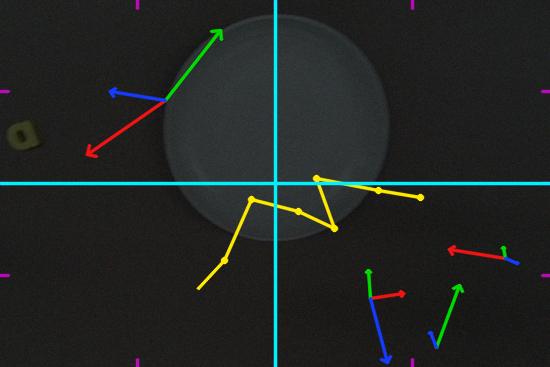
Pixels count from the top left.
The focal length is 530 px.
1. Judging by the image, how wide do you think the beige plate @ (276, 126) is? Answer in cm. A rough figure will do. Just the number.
20
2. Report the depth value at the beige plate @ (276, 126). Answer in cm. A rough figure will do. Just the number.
48
